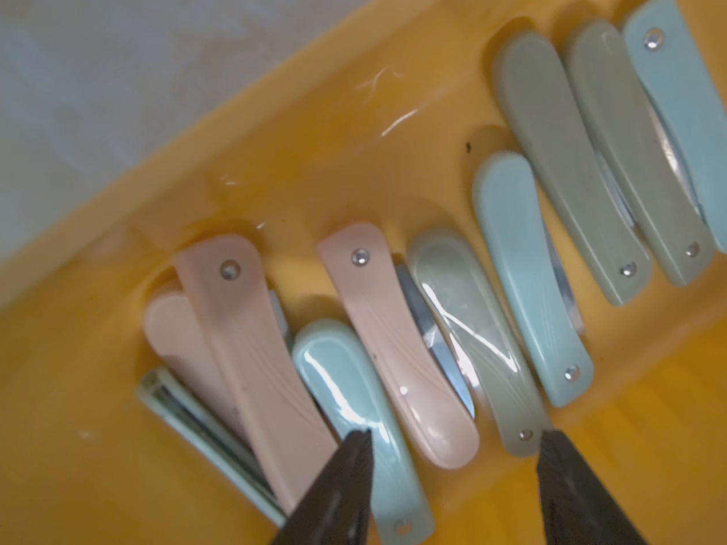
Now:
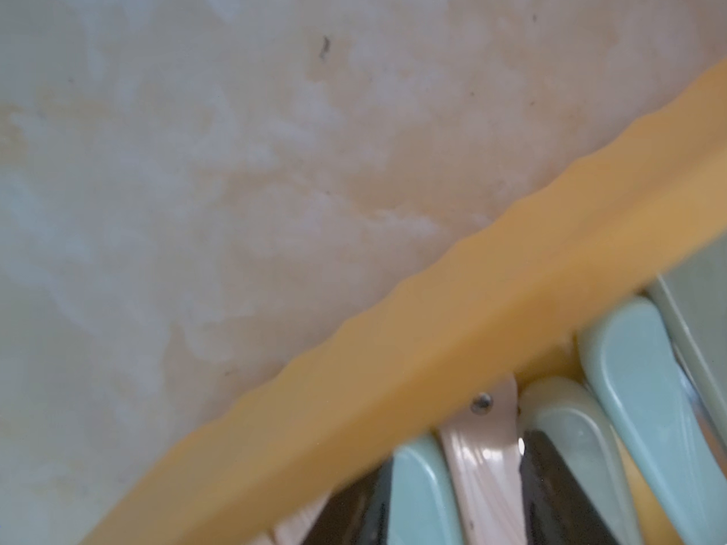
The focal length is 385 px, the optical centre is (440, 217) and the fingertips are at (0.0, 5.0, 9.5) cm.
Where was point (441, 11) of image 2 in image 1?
out of view
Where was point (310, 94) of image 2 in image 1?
out of view
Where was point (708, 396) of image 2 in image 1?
[573, 231]
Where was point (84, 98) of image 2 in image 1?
out of view
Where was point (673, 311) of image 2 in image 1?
[538, 160]
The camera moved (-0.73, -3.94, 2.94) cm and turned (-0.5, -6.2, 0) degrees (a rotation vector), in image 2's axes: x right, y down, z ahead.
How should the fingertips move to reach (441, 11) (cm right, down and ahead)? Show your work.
In image 1: out of view, so can't triangulate
Depth ≈ 8.3 cm
Right of the camera ≈ 0.0 cm
Down from the camera ≈ -4.2 cm
From the fingertips = (right, down, depth) − fingertips = (0.0, -4.2, 8.3) − (0.0, 5.0, 9.5) = (0.0, -9.2, -1.2) cm
Would closing now pinch that exact spot? no
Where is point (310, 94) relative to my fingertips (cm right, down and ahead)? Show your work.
In image 1: out of view, so can't triangulate
Depth ≈ 8.5 cm
Right of the camera ≈ -2.9 cm
Down from the camera ≈ -2.5 cm
From the fingertips = (right, down, depth) − fingertips = (-2.9, -2.5, 8.5) − (0.0, 5.0, 9.5) = (-2.9, -7.5, -1.0) cm
Would closing now pinch that exact spot? no
